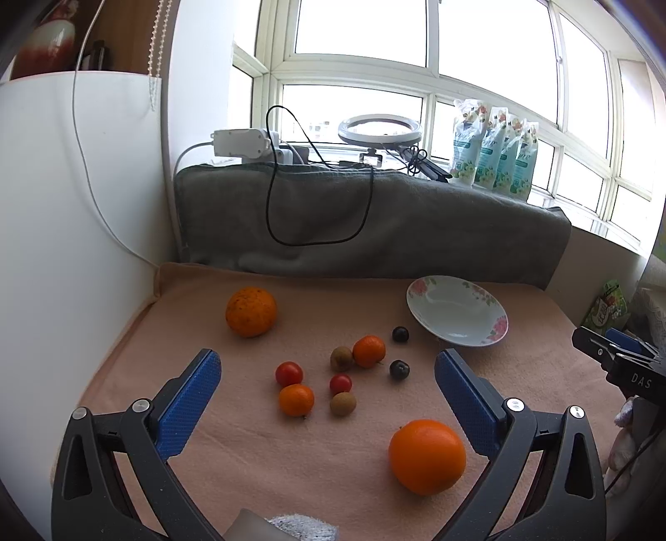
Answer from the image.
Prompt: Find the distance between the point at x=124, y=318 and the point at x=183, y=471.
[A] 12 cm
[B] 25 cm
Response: B

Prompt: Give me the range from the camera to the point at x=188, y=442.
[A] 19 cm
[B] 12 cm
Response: A

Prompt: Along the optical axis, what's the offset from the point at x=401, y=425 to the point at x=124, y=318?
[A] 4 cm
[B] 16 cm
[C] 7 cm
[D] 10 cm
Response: C

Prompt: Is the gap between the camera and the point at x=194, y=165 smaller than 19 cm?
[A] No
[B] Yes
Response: A

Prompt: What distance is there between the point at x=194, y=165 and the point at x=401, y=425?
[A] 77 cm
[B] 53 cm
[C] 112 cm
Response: B

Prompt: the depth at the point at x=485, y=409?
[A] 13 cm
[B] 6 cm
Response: B

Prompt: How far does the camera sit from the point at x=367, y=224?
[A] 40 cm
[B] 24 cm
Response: A

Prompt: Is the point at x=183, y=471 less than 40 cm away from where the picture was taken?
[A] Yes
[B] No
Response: A

